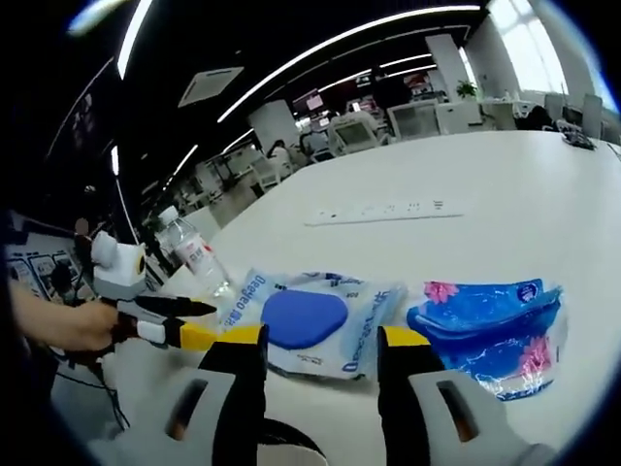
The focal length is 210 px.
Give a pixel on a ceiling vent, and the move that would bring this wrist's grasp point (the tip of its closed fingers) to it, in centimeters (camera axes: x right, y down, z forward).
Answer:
(209, 85), offset (-178.0, -246.9, 211.6)

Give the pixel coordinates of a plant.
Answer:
(469, 89)

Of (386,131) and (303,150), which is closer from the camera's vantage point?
(386,131)

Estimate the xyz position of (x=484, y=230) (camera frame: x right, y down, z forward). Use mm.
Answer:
(209, -8, 198)

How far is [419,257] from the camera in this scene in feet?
0.719

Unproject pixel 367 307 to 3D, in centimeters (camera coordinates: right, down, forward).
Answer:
(4.5, 6.7, 18.3)

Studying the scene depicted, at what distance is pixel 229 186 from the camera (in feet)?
16.683

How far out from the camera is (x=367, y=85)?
7.944 feet

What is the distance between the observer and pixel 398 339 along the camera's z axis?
0.086 meters

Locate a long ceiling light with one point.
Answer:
(349, 33)

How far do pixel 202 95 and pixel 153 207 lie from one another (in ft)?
10.750

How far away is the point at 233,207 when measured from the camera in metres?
4.504

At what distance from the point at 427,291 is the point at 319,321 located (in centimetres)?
10.6

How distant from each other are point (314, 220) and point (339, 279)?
207mm

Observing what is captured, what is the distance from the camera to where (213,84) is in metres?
2.304

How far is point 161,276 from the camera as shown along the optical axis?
1.327 metres

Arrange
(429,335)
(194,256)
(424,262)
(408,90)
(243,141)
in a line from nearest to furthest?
(429,335) → (424,262) → (194,256) → (408,90) → (243,141)

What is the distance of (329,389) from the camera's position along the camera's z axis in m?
0.135

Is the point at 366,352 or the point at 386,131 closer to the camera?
the point at 366,352

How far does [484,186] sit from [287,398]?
41.3cm
